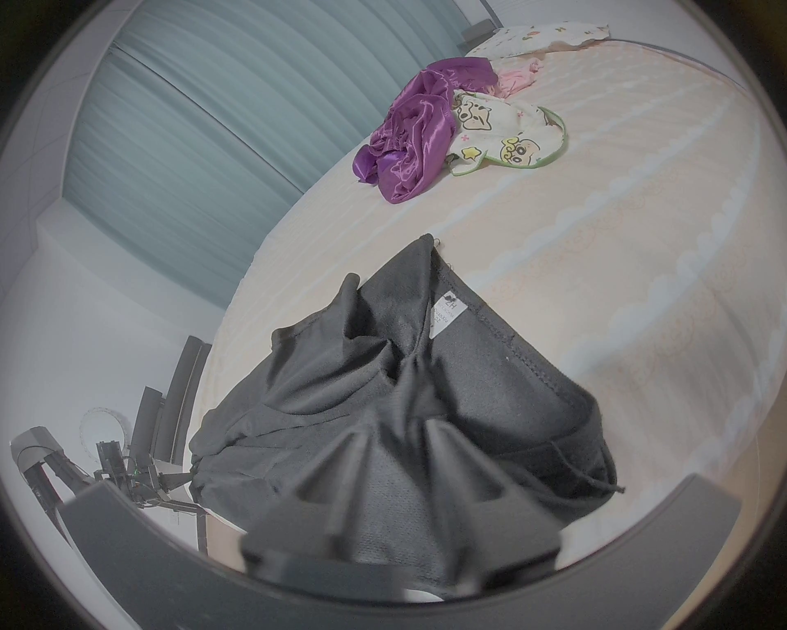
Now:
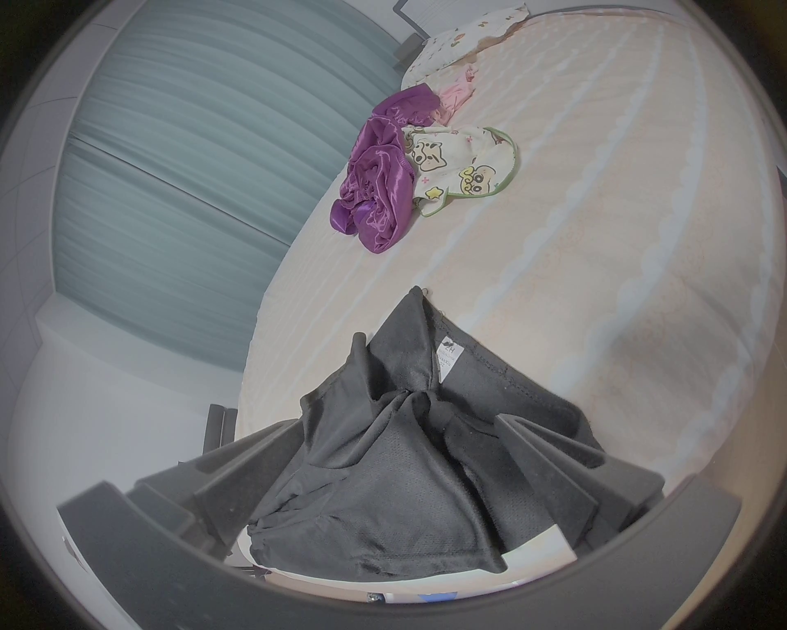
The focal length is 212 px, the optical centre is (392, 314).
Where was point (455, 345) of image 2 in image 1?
[458, 302]
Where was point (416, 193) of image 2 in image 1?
[451, 149]
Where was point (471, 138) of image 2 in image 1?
[523, 113]
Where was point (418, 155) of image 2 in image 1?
[464, 113]
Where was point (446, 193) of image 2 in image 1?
[484, 156]
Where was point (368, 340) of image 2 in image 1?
[361, 283]
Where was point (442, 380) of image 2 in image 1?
[433, 336]
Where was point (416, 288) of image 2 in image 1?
[428, 235]
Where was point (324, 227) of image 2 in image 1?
[345, 176]
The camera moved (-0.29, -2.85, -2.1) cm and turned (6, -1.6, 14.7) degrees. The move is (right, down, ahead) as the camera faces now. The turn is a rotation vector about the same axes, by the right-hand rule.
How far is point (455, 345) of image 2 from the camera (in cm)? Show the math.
Match in image 1: (458, 302)
Lens distortion: small
With the camera's turn undone = (458, 302) rotated by (-6, 1.6, -14.7) degrees = (462, 307)
Shift in y = 307 - 345 = -38 px
Pixels from centre = 307 - 314 = -7 px
Depth = (focal length * move down - pixels from centre * move ahead) / shift = (212 * (-2.85) - (-7) * (-2.1)) / (-38) = (-604.2 - 14.7) / (-38) = -618.9 / (-38) = 16.3 cm
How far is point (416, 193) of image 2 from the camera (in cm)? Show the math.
Match in image 1: (451, 149)
Lens distortion: too large to triangulate
Depth by eye: about 22.9 cm
